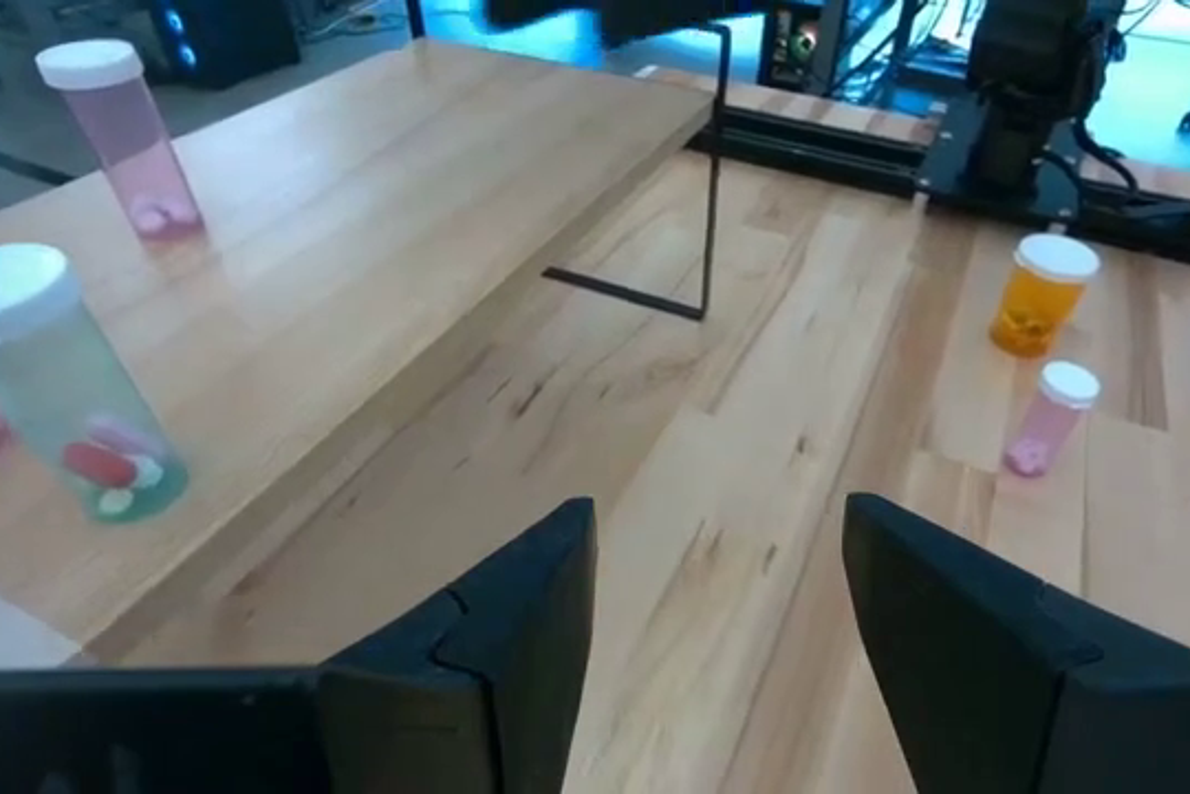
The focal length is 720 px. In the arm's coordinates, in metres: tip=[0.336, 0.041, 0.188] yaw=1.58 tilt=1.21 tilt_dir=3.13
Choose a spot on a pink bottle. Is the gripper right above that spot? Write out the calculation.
Pink bottle: pixel (89, 69)
Spot straight below the gripper: below the picture
Error right in the picture ≈ -0.188 m
Error up in the picture ≈ 0.165 m
Picture right, in the arm's axes = (cos(yaw), sin(yaw)) = (cos(1.58), sin(1.58)) = (-0.009, 1.000)
Picture up, in the arm's axes = (-sin(yaw), cos(yaw)) = (-1.000, -0.009)
Move = error right * picture right + error up * picture up = -0.188 * (-0.009, 1.000) + 0.165 * (-1.000, -0.009) = (-0.163, -0.189) m
New position = tip + move = (0.336, 0.041) + (-0.163, -0.189) = (0.173, -0.148) m
Distance to move = sqrt((-0.163)^2 + (-0.189)^2) = 0.250 m
Lined up (within 0.02 m)? 0.250 >= 0.02, so no
